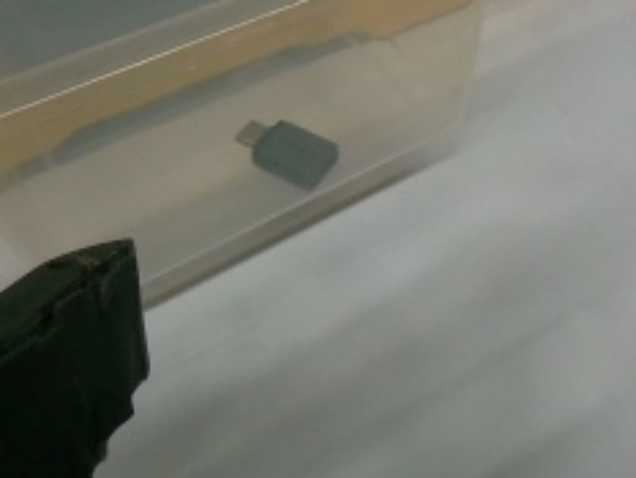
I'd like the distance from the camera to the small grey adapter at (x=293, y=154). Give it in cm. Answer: 14.9
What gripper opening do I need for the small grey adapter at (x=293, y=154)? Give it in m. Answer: 0.014
